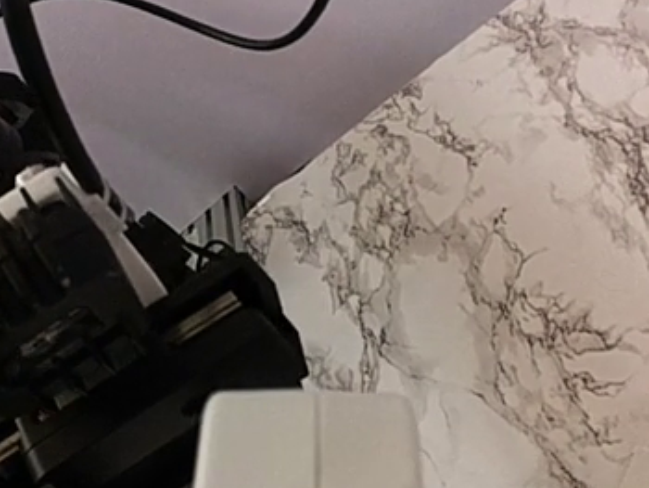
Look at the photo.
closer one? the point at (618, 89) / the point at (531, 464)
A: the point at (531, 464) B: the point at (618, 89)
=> A: the point at (531, 464)
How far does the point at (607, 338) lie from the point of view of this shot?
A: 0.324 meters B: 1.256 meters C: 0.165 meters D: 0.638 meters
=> A: 0.324 meters
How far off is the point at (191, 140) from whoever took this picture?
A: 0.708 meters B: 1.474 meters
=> A: 0.708 meters
